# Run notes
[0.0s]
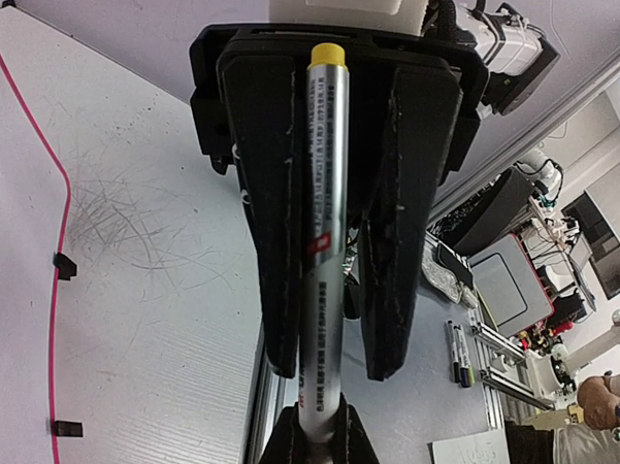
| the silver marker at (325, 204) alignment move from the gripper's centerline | right 0.1 centimetres, then up 6.1 centimetres |
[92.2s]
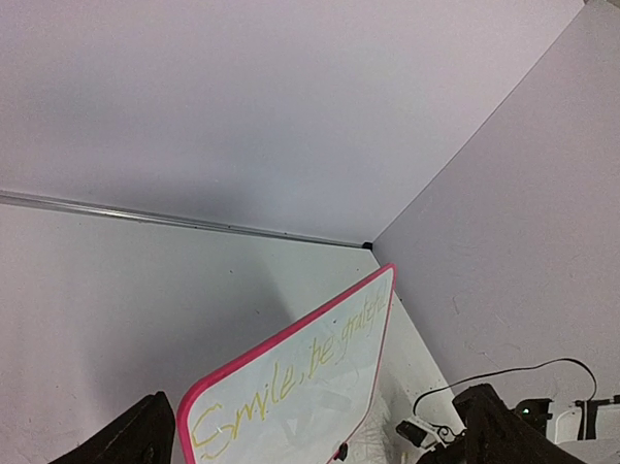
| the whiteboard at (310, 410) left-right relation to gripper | left |
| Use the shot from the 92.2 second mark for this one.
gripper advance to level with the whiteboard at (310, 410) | 16.7 centimetres |
